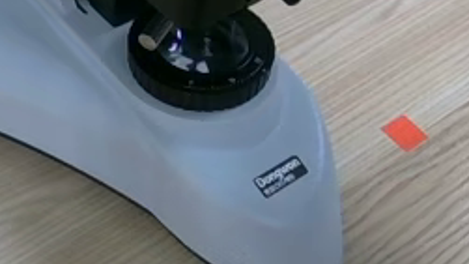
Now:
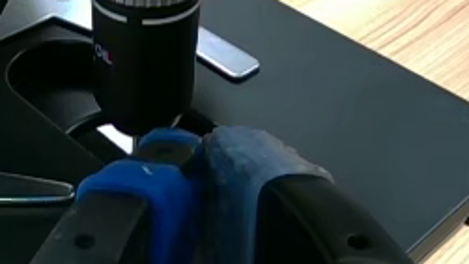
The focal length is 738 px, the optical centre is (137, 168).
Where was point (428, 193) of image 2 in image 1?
out of view
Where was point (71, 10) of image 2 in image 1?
out of view
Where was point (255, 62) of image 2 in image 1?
out of view
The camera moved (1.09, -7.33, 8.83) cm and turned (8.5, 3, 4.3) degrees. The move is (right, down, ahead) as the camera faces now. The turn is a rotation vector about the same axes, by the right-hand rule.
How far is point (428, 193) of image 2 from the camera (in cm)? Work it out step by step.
In image 1: out of view, so can't triangulate
Depth: about 15.8 cm
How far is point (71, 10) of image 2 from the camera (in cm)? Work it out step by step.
In image 1: out of view, so can't triangulate
Depth: about 20.9 cm
